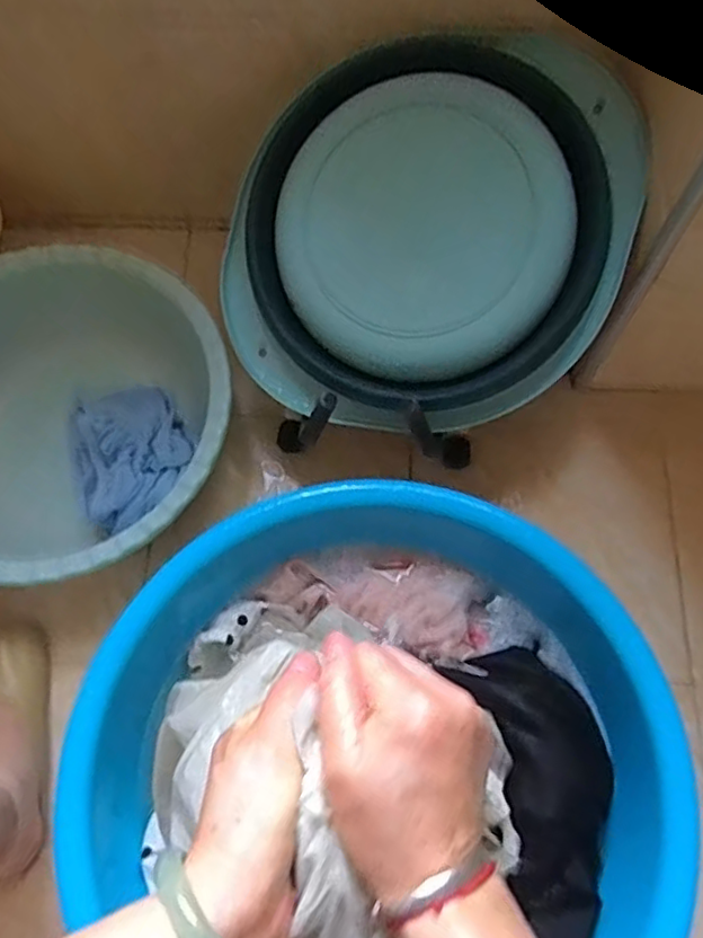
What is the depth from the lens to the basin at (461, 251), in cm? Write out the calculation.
Opposite edges: (444, 34), (447, 468)
True span across the view ≈ 41.4 cm
Span in pixels = √((447 − 444)² + (468 − 34)²) = 434 px
Focal length ≈ 690 px
Distance from the camera = focal length × true span / span in pixels = 690 × 41.4 / 434 = 65.8 cm
